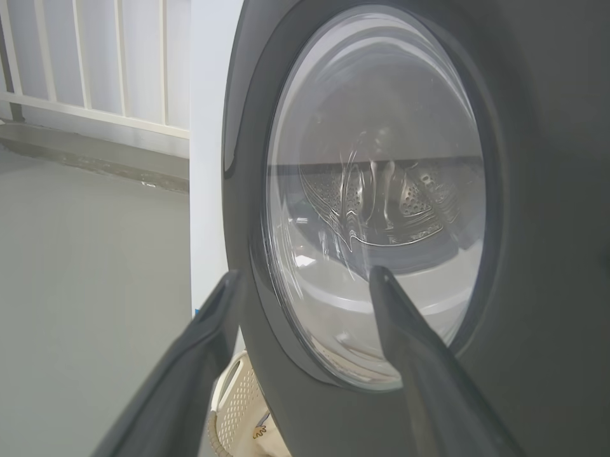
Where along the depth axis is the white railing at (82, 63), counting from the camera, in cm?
108.0 cm.
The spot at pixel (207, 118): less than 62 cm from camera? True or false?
True.
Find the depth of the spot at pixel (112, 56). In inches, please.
41.6 in.
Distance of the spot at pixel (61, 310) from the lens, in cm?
68.2 cm.
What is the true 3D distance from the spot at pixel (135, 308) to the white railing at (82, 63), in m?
0.935 m.
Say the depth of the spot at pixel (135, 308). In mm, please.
718 mm.
